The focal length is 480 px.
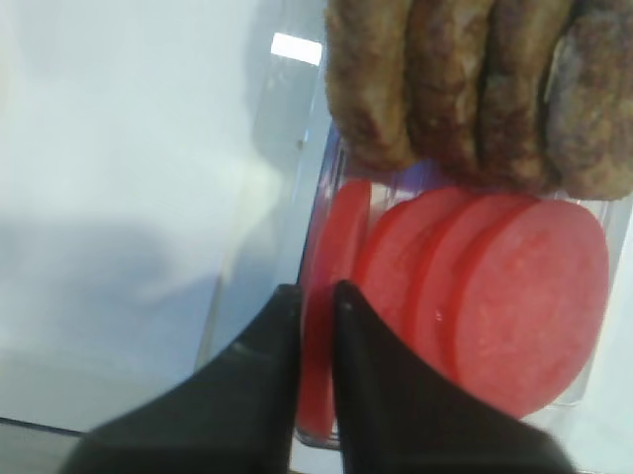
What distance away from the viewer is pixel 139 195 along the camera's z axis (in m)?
0.188

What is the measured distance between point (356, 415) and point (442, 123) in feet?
0.291

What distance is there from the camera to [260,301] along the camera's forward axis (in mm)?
195

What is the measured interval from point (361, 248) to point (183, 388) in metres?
0.086

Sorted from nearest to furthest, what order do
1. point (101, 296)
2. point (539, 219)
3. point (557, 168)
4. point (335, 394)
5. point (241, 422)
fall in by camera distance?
point (241, 422)
point (335, 394)
point (557, 168)
point (539, 219)
point (101, 296)

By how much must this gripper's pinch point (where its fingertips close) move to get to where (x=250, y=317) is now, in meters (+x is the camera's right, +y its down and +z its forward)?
(-0.027, 0.014, 0.073)

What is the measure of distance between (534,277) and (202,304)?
125 mm

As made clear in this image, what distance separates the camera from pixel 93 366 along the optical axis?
0.195 m

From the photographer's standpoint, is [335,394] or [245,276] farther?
[245,276]

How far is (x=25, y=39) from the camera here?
0.179 meters

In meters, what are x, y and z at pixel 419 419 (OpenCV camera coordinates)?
(0.012, 0.024, 0.060)

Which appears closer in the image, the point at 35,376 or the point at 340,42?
the point at 340,42

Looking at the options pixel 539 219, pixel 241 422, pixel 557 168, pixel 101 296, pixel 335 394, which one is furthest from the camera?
pixel 101 296

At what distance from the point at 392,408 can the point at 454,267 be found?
98mm

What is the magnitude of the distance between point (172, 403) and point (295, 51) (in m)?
0.148

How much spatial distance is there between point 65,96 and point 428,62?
136mm

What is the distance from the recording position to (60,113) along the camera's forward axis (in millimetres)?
183

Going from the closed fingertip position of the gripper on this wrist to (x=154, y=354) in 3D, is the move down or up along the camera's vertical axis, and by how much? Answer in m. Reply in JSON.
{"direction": "down", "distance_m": 0.028}

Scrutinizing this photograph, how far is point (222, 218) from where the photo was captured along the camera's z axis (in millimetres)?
190

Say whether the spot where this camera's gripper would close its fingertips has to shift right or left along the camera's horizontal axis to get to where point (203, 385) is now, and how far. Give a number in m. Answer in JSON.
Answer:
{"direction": "left", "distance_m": 0.017}

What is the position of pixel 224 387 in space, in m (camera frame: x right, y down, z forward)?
(-0.014, 0.024, 0.070)

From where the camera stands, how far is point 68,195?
18.7 centimetres

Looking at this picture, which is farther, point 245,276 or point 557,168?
point 245,276

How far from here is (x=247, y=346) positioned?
0.086m

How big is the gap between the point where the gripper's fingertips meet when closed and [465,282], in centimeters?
5.7

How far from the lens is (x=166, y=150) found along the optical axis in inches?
7.33

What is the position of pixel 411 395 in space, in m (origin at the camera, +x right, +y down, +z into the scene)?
(0.013, 0.024, 0.068)
